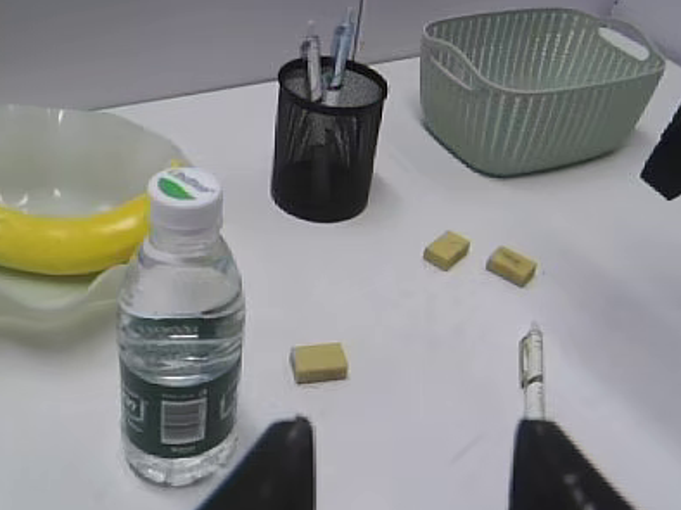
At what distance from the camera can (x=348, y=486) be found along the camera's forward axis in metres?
0.461

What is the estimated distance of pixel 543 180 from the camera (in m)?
0.752

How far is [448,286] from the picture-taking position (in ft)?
2.009

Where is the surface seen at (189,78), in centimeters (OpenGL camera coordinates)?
(-13.7, 16.0, -78.4)

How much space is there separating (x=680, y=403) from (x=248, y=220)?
33.3 cm

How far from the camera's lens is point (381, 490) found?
0.462 meters

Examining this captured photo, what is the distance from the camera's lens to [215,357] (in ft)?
1.310

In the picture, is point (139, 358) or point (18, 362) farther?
point (18, 362)

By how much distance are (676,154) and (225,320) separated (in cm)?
26.2

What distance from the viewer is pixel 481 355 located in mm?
558

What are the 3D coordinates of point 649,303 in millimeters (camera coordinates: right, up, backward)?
(230, -36, -623)

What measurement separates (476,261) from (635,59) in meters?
0.303

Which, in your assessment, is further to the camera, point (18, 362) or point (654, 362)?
point (654, 362)

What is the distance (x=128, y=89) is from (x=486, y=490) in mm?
478

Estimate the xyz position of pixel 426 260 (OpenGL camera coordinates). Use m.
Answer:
(0.064, -0.004, -0.633)

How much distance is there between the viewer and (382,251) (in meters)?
0.638

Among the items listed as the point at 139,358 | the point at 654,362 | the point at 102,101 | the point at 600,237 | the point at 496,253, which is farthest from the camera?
the point at 102,101

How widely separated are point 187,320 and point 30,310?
0.153m

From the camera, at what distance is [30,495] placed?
1.437ft

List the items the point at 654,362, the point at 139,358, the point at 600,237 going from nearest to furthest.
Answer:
the point at 139,358
the point at 654,362
the point at 600,237

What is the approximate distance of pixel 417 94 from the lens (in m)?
0.859

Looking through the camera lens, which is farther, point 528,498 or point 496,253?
point 496,253
